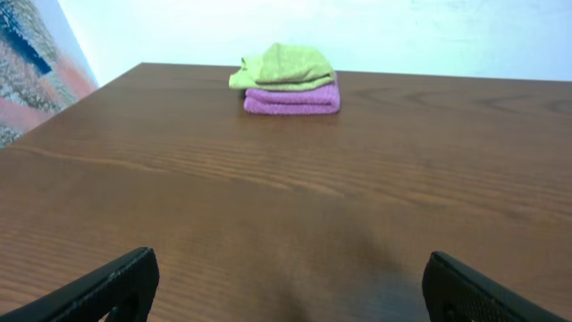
- Euclidean distance to the purple cloth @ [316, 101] from fingertips: 0.370 m
